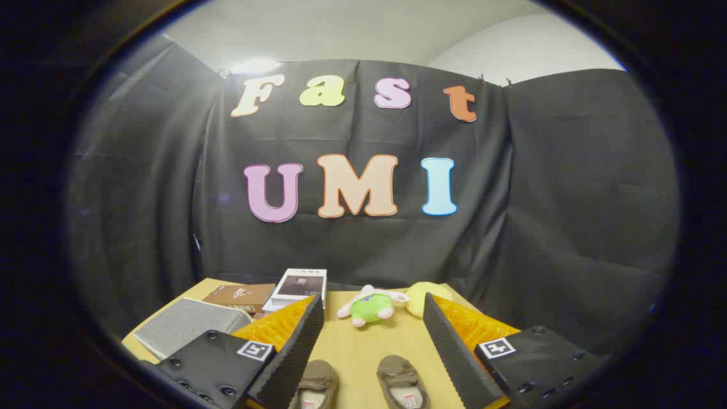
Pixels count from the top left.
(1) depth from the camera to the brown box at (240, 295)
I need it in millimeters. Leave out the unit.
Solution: 618
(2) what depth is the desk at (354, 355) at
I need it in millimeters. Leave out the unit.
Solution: 416
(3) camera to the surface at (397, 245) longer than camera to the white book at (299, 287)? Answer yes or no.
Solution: yes
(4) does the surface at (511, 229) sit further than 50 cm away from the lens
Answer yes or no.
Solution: yes
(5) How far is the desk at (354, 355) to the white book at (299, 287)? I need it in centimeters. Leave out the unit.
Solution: 32.5
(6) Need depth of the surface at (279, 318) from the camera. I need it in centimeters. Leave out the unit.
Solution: 9.9
